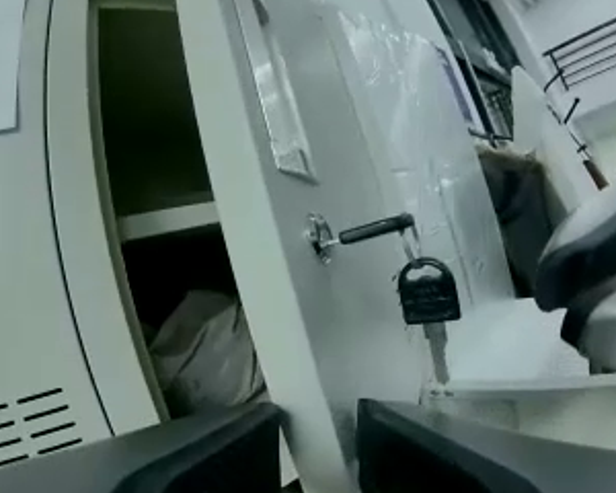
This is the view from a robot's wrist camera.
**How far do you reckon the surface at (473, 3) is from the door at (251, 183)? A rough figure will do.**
582 cm.

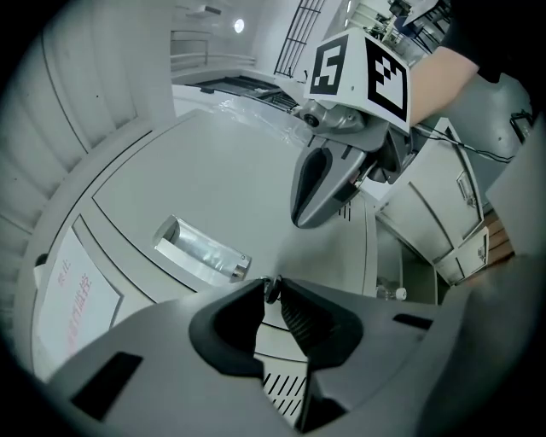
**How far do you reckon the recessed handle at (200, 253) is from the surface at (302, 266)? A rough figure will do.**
11 cm.

